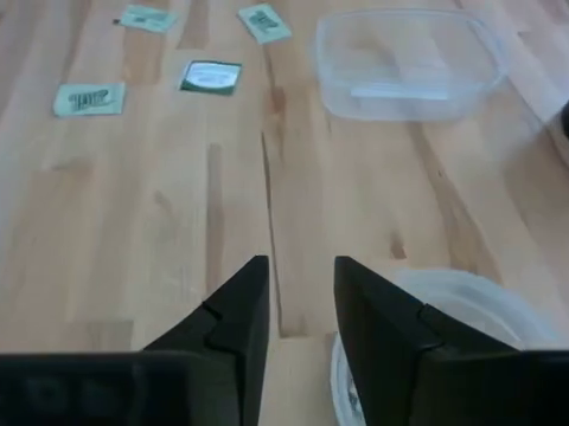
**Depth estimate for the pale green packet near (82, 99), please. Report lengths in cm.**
34.1 cm

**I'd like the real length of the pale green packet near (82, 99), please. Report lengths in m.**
0.062 m

